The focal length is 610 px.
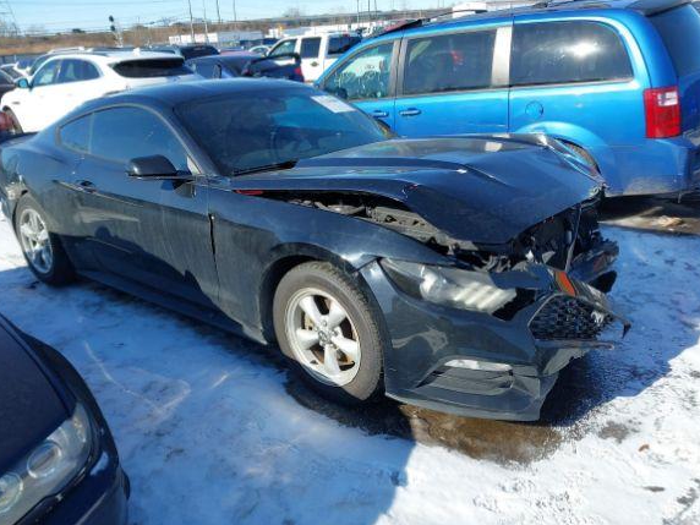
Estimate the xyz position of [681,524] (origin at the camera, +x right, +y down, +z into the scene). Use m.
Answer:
(1.18, 0.93, 2.17)

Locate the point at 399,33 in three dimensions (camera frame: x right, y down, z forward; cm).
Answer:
(50, -229, 618)

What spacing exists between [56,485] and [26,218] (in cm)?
382

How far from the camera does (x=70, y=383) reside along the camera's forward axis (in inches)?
81.8

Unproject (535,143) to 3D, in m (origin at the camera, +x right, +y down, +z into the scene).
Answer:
(1.11, -0.71, 3.67)

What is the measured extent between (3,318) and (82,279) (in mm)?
2870

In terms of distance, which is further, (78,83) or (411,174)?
(78,83)

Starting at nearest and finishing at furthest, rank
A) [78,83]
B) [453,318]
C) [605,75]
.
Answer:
1. [453,318]
2. [605,75]
3. [78,83]

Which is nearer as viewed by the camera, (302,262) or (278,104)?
(302,262)

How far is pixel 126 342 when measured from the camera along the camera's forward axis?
385 centimetres

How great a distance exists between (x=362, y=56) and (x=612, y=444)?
4988 mm

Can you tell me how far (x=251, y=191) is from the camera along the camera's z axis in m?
3.12

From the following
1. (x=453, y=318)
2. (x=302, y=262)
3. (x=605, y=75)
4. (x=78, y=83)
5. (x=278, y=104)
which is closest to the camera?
(x=453, y=318)

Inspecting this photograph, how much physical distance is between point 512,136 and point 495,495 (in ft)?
7.53

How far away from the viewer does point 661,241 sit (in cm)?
478

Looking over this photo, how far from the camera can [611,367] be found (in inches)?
123

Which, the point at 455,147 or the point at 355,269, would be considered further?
the point at 455,147

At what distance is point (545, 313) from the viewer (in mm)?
2543

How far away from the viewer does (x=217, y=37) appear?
5989 cm

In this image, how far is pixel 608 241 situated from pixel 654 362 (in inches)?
27.1

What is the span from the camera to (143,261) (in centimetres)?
384

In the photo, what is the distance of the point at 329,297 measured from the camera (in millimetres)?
2808

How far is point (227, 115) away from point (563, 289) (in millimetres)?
2199
